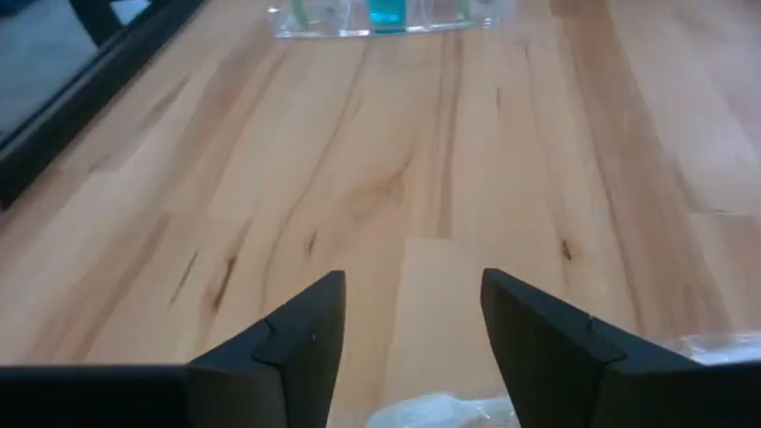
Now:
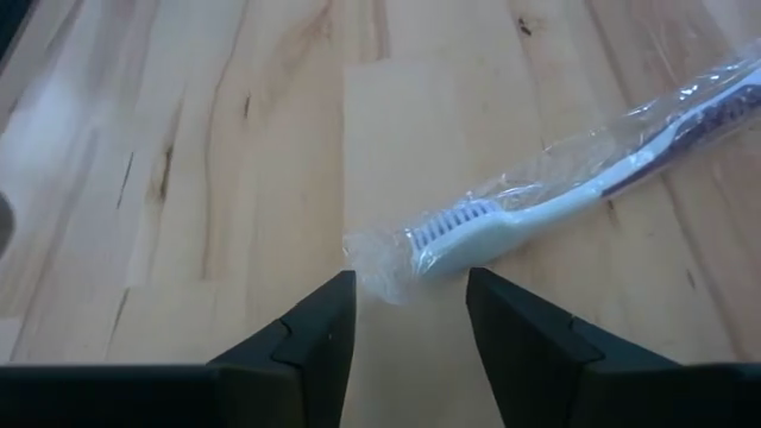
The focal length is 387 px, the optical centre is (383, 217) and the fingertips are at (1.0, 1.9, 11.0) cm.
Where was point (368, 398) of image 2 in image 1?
out of view
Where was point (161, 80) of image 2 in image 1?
[237, 190]
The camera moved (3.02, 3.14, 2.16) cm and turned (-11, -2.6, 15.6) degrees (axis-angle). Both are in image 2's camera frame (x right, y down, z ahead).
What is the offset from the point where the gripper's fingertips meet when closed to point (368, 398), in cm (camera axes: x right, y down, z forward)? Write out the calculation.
Same point in image 1: out of view, so can't triangulate
Depth: about 10.4 cm
Right of the camera = (x - centre x) * depth / focal length = (368 - 383) * 10.4 / 387 = -0.4 cm
Down from the camera = (y - centre y) * depth / focal length = (398 - 217) * 10.4 / 387 = 4.9 cm
Offset = (right, down, depth) - fingertips = (-0.4, 4.9, 10.4) - (1.0, 1.9, 11.0) = (-1.4, 3.0, -0.6) cm
Would closing now pinch that exact spot? no
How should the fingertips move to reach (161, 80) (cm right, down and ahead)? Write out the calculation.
Same point in image 1: (237, 190)
Lens distortion: small
Without the rotation = (237, 190) rotated by (11, 2.6, -15.6) degrees = (242, 154)
Parallax in x = 242 - 161 = 81 px
Pixels from centre = 242 - 383 = -141 px
Depth = (focal length * move right - pixels from centre * move ahead) / parallax = (387 * 3.02 - (-141) * 2.16) / 81 = (1168.74 - (-304.56)) / 81 = 1473.3 / 81 = 18.2 cm
Right of the camera: about -10.5 cm
Down from the camera: about -6.6 cm
Offset = (right, down, depth) - fingertips = (-10.5, -6.6, 18.2) - (1.0, 1.9, 11.0) = (-11.5, -8.5, 7.2) cm
Would closing now pinch that exact spot? no
